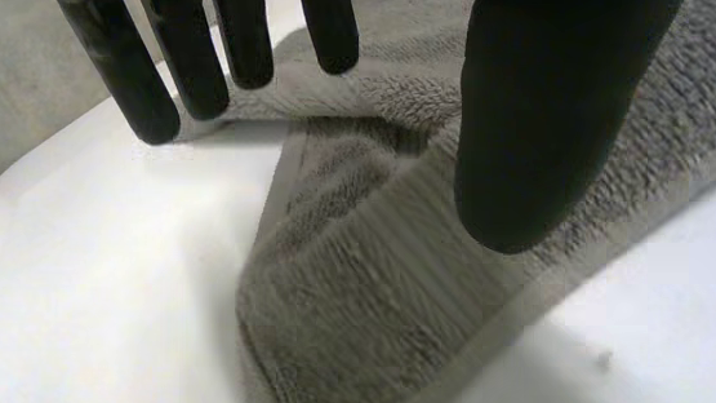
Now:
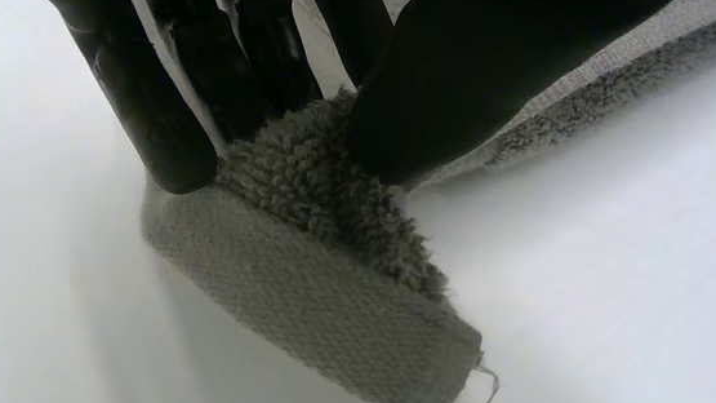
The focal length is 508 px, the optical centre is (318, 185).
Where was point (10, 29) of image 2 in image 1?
[167, 254]
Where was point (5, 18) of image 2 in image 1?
[162, 240]
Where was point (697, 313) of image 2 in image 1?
out of view
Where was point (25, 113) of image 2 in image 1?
[183, 393]
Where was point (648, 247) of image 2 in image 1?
out of view
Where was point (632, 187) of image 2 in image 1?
out of view
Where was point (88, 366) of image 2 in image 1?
out of view
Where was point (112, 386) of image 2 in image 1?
out of view
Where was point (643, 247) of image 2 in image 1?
out of view
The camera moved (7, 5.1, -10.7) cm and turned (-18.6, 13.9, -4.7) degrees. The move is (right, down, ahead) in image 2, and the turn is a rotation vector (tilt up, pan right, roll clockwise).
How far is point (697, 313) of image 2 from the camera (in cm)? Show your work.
In image 1: out of view, so can't triangulate
Estimated depth ≈ 17.9 cm
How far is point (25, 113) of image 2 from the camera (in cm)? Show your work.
In image 1: (183, 393)
Lens distortion: small
Without the rotation = (183, 393) rotated by (18.6, -13.9, 4.7) degrees = (44, 211)
Shift in y = 211 - 113 = 98 px
Pixels from centre = 211 - 185 = 26 px
Depth = (focal length × move down - pixels from centre × move ahead) / shift = (508 × 5.1 - 26 × (-10.7)) / 98 = (2590.8 - (-278.2)) / 98 = 2869 / 98 = 29.3 cm
